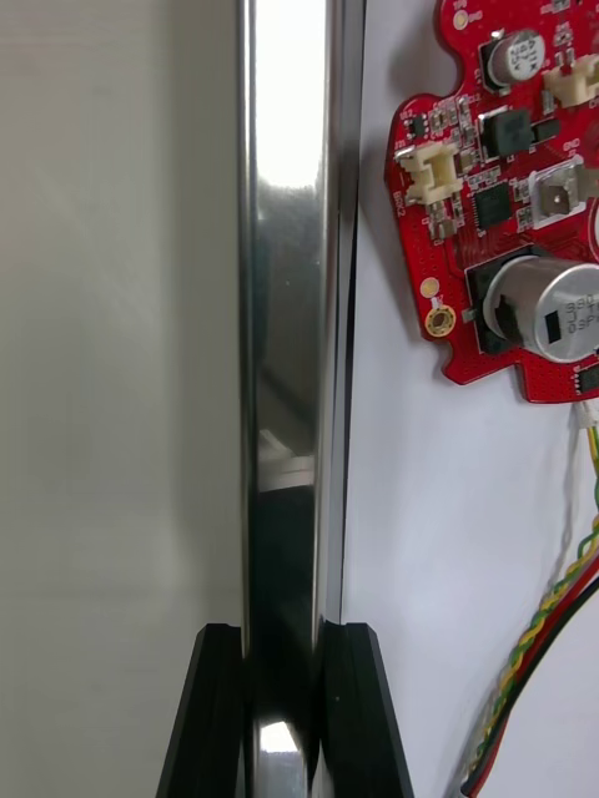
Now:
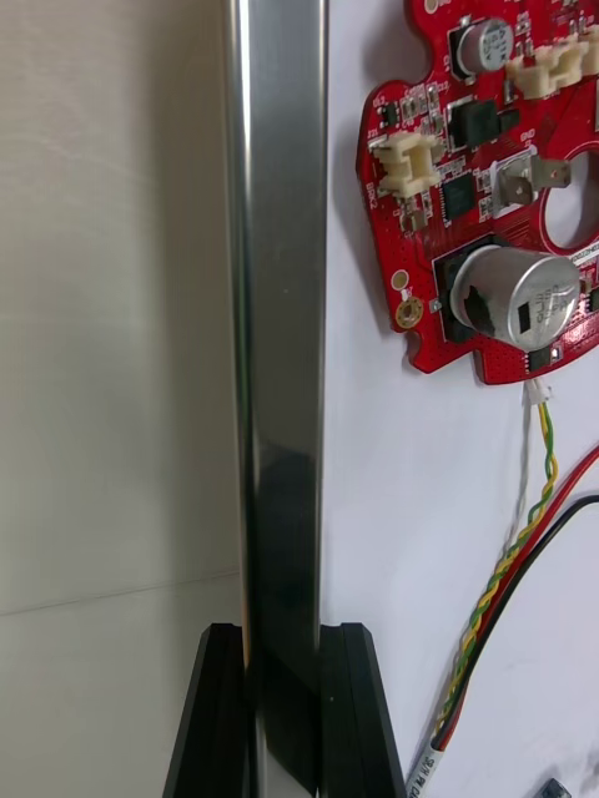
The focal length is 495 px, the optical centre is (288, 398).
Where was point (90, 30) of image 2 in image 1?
out of view
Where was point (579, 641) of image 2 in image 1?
out of view
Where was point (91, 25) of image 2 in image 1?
out of view
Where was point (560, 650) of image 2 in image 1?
out of view
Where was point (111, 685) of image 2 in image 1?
out of view
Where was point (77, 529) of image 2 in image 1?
out of view
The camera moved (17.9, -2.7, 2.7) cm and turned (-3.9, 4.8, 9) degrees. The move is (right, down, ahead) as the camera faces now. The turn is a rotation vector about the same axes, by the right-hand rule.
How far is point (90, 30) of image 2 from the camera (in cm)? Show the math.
In image 1: out of view, so can't triangulate
Depth by eye ≈ 9.2 cm
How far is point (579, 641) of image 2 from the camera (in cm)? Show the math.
In image 1: out of view, so can't triangulate
Depth by eye ≈ 18.3 cm
